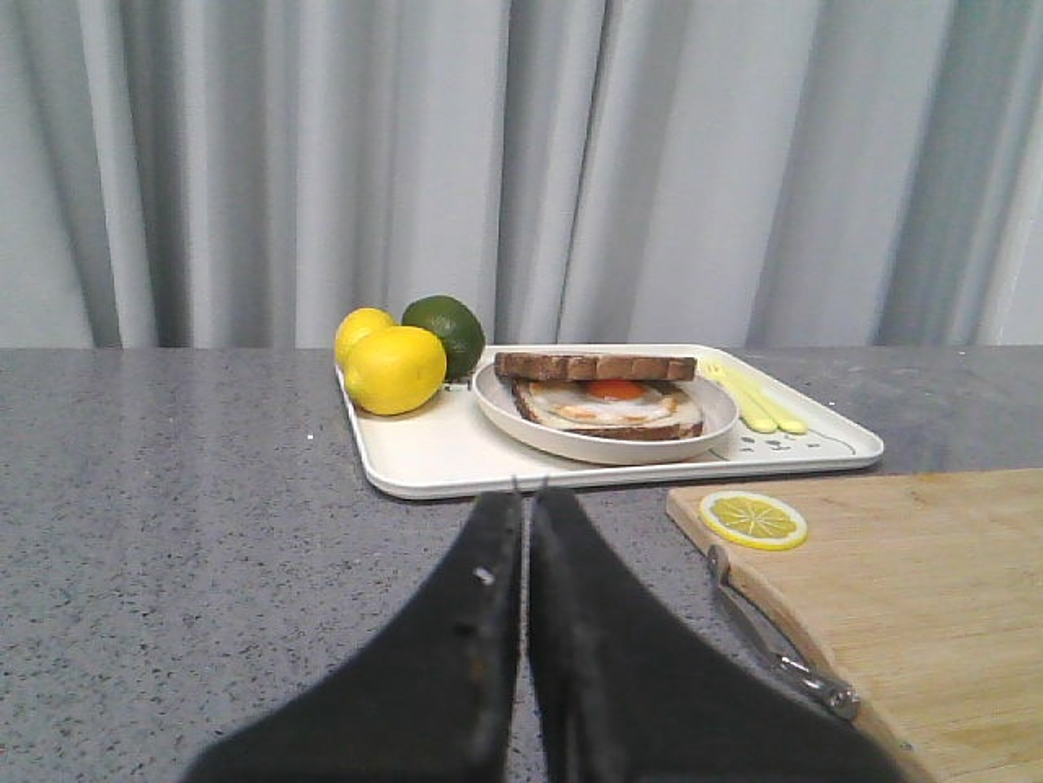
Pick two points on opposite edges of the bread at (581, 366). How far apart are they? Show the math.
Actual size ≈ 15.2 cm
Edge pixels: (494, 366), (695, 366)
Size in the image = 695 − 494 = 201 px
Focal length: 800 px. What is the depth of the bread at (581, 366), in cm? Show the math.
Depth = focal length × actual size / size in the image = 800 × 15.2 / 201 = 60.5 cm
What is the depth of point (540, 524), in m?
0.110
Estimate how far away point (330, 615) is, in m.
0.361
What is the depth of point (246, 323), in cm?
74.3
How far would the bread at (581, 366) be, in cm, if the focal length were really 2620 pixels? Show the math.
Depth = focal length × actual size / size in the image = 2620 × 15.2 / 201 = 198.1 cm
